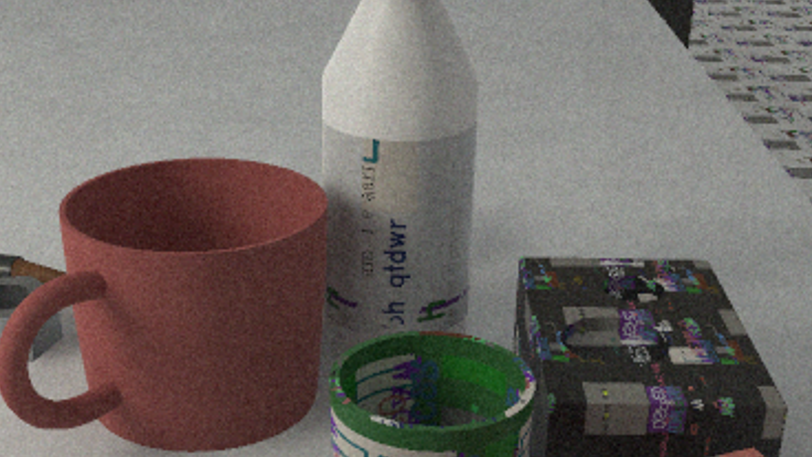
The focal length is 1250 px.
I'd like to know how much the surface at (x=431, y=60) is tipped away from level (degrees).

Approximately 62 degrees

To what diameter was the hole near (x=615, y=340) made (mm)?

Approximately 36 mm

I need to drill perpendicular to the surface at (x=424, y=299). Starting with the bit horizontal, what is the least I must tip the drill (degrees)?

Approximately 0 degrees

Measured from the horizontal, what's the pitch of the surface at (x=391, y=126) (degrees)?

Approximately 90 degrees

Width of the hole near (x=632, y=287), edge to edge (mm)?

Approximately 23 mm

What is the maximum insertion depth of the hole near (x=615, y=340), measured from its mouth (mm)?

Approximately 5 mm

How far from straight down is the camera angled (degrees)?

Approximately 68 degrees

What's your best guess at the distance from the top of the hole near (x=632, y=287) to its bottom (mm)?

Approximately 6 mm

